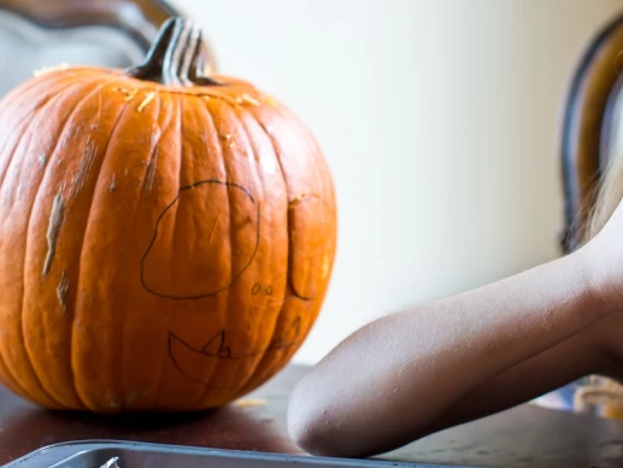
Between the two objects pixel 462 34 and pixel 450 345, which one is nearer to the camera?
pixel 450 345

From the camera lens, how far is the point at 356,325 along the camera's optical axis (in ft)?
8.27

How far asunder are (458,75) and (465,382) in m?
2.11

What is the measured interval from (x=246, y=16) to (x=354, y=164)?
1.54 feet

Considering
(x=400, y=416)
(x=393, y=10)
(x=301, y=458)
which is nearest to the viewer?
(x=301, y=458)

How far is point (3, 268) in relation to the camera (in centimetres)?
82

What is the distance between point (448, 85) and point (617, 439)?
6.82 ft

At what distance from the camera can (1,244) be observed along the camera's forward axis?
82 centimetres

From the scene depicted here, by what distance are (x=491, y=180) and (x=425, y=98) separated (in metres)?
0.36

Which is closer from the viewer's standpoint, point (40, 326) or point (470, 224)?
point (40, 326)

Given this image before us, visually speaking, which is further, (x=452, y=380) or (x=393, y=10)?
(x=393, y=10)

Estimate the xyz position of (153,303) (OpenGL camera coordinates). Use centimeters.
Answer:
(-12, -5, -80)

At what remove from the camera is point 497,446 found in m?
0.76

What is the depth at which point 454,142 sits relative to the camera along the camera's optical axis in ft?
9.21

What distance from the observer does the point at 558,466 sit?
69cm

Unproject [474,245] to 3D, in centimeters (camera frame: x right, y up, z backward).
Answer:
(45, -3, -289)

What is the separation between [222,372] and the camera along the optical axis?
0.83 m

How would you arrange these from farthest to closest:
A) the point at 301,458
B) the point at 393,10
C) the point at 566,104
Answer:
the point at 393,10 → the point at 566,104 → the point at 301,458

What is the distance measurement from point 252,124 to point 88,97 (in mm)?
128

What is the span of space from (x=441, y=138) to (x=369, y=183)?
336mm

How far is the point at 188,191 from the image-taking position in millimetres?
802

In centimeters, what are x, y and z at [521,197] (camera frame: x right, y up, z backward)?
(61, 11, -302)

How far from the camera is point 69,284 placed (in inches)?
31.4
